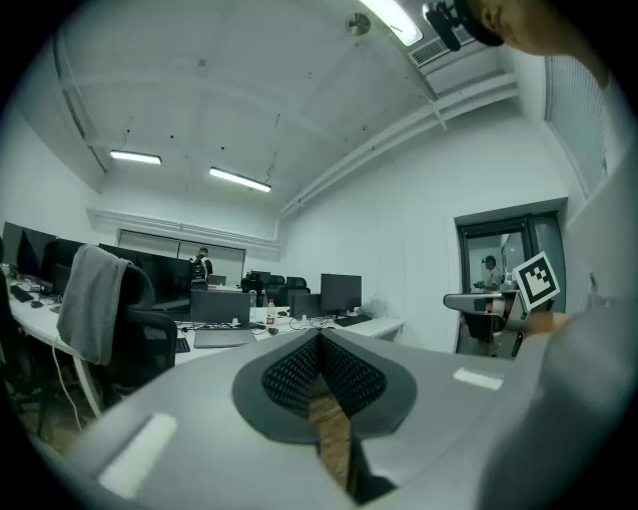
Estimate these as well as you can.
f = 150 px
Which one is less deep in the scene, the point at (x=379, y=271) or the point at (x=415, y=239)? point at (x=415, y=239)
How far off is the point at (x=445, y=179) from whoever took this picture? Measure in centimetres. Round it. 124
How far from the camera would you say the point at (x=246, y=123) is? Measure in centimetres. Round it. 183
From where this photo was taken, how far away is the point at (x=195, y=155)? Measure in centimetres. Round it. 215
I'd like the distance from the camera to the point at (x=412, y=299). Measure in centimetres. Round it. 142
How far is it from the point at (x=415, y=239) over to the point at (x=195, y=155)? Measure in centimetres. Round it. 399
The point at (x=310, y=309) — depth? Measure in centimetres. Round it. 142
